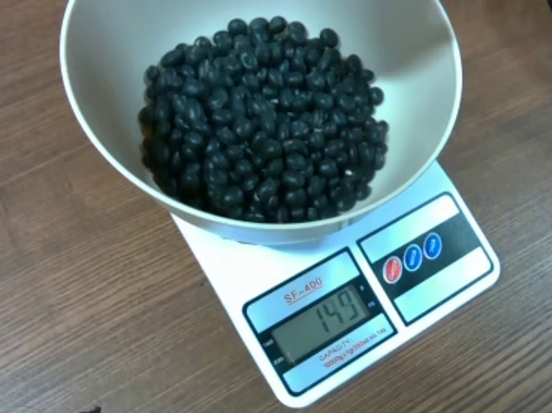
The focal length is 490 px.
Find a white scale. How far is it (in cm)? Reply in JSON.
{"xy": [331, 298], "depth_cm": 26.6}
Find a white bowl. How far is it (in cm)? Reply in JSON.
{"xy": [121, 32], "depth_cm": 22.9}
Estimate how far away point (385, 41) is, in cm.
26.2
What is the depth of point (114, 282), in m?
0.267
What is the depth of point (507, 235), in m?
0.317
